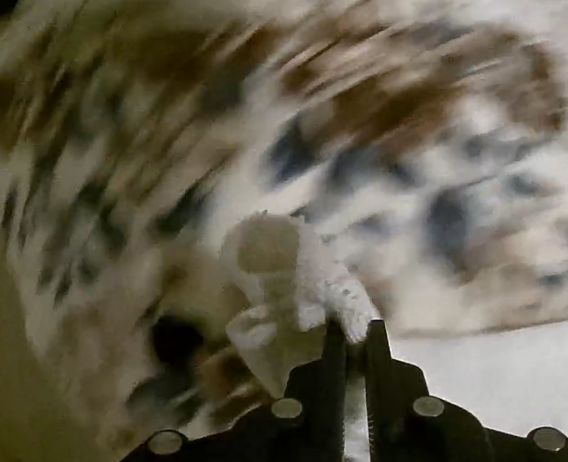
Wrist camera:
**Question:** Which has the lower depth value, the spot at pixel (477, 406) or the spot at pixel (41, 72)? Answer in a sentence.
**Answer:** The spot at pixel (477, 406) and the spot at pixel (41, 72) differ in depth, and the closer of them is the spot at pixel (477, 406).

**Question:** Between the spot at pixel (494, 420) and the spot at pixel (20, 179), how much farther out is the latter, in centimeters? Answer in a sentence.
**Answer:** Subtracting the depth of the spot at pixel (494, 420) from that of the spot at pixel (20, 179) gives 7.4 cm.

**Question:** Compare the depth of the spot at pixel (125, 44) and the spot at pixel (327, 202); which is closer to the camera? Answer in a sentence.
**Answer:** Out of the spot at pixel (125, 44) and the spot at pixel (327, 202), closest to the camera is the spot at pixel (327, 202).

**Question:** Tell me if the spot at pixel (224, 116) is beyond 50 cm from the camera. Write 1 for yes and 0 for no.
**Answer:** 0

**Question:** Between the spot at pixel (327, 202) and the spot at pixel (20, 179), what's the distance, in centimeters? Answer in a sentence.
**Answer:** From the spot at pixel (327, 202) to the spot at pixel (20, 179) it is 26.0 cm.

